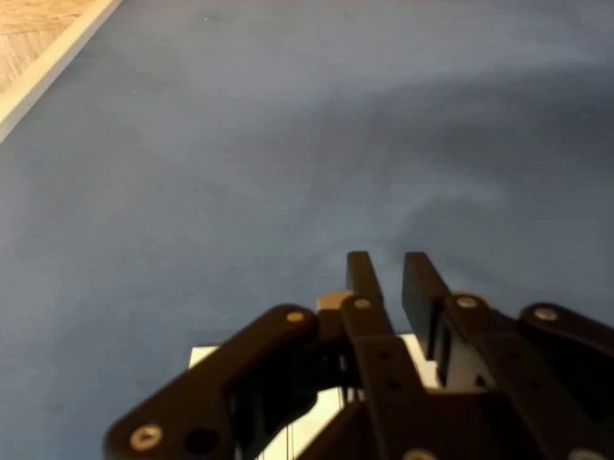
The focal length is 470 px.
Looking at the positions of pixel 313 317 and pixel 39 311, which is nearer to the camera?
pixel 313 317

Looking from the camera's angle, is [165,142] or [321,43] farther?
[321,43]

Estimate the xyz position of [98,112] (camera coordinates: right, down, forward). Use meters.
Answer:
(-0.270, -0.152, 0.606)

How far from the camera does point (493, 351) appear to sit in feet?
0.33

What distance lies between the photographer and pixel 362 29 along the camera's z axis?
0.74 metres

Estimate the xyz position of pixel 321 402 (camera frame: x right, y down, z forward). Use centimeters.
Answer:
(0.8, 10.1, 27.2)

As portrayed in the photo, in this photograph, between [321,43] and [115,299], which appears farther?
[321,43]

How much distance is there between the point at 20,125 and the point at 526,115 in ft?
2.00

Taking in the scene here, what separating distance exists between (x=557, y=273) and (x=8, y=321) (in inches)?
16.01

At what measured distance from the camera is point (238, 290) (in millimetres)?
349

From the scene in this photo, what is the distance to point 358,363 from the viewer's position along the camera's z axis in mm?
95

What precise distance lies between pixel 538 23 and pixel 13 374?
2.521 ft

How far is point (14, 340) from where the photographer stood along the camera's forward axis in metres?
0.34

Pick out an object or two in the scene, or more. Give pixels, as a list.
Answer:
- plate (313, 421)

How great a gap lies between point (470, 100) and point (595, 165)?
158 millimetres

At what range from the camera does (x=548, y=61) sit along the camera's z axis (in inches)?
23.44

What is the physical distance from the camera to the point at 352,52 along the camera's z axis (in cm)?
67.3

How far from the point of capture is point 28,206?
0.46m
